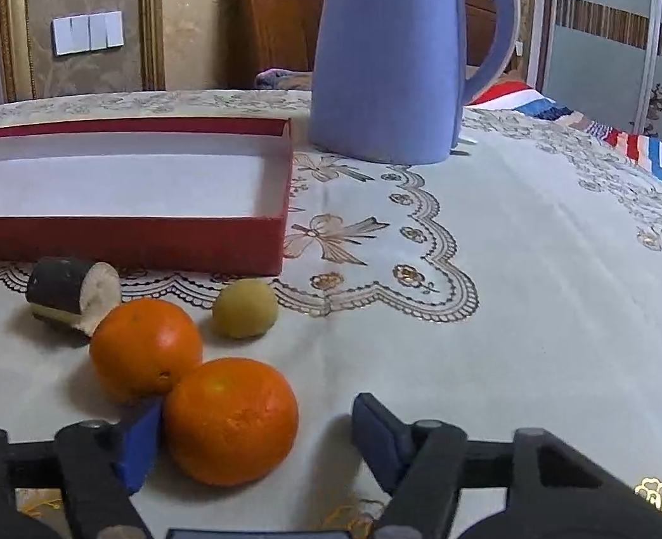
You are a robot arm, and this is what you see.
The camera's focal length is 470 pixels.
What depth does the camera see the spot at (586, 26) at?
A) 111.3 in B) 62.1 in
A

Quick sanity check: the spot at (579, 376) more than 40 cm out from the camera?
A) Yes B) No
B

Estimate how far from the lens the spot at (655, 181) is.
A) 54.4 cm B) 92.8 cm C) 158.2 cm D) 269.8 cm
A

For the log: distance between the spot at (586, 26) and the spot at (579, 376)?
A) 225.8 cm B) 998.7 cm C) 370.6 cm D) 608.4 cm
C

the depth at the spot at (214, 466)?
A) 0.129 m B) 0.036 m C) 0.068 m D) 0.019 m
A

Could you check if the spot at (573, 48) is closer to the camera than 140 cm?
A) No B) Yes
A

